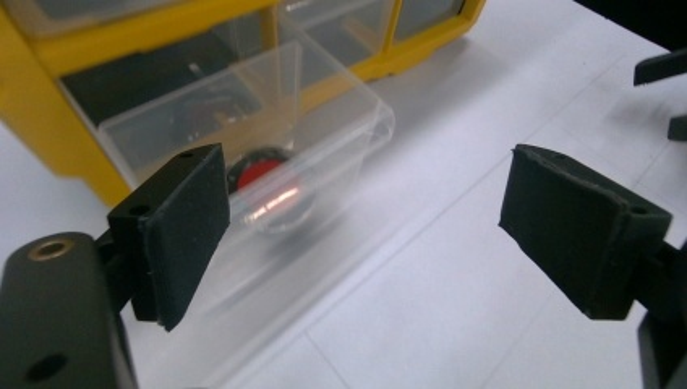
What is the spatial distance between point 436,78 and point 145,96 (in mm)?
265

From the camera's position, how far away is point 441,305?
23.1cm

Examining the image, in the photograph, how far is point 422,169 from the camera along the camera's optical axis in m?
0.291

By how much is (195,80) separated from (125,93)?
0.171 feet

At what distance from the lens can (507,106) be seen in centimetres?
34.8

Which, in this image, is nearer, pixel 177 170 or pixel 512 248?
pixel 177 170

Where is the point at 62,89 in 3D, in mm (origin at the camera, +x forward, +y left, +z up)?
(154, 124, 46)

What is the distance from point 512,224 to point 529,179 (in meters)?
0.015

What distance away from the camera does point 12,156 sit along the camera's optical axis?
0.250 metres

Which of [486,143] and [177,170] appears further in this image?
[486,143]

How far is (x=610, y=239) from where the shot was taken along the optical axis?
0.069 meters

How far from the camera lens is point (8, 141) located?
0.841 ft

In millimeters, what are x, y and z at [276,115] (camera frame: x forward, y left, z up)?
(237, 45, 53)

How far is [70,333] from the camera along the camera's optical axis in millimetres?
47

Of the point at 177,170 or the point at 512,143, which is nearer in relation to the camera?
the point at 177,170

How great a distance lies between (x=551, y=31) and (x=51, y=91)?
50.7 centimetres

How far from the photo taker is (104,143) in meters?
0.170
